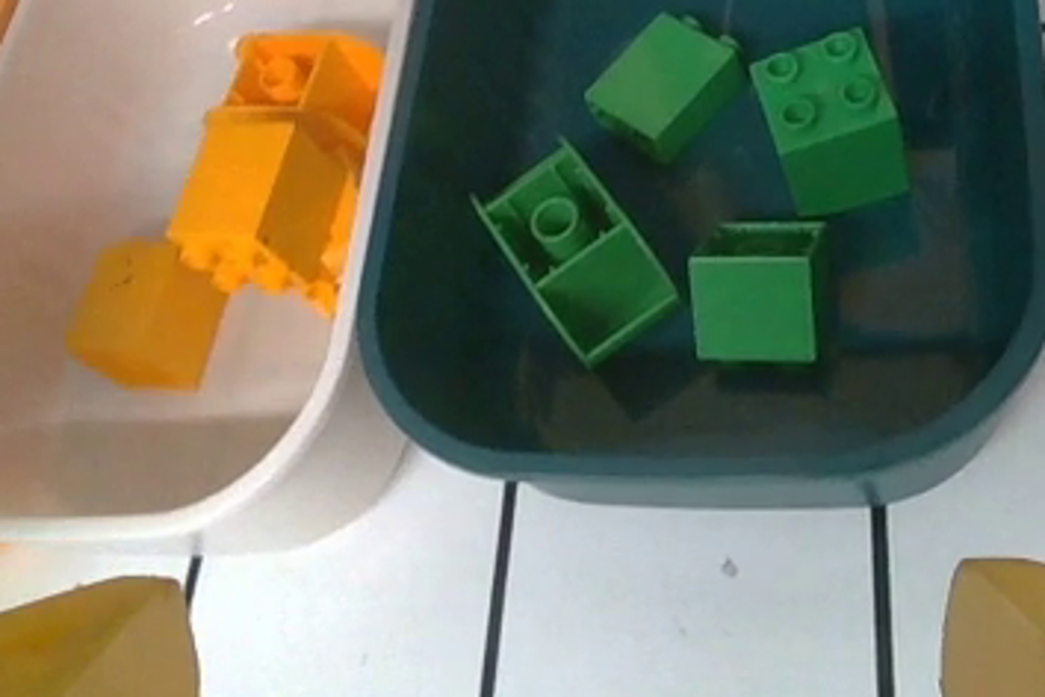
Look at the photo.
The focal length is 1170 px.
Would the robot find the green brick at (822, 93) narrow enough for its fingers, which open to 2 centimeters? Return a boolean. False
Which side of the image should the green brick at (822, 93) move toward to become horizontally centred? Left.
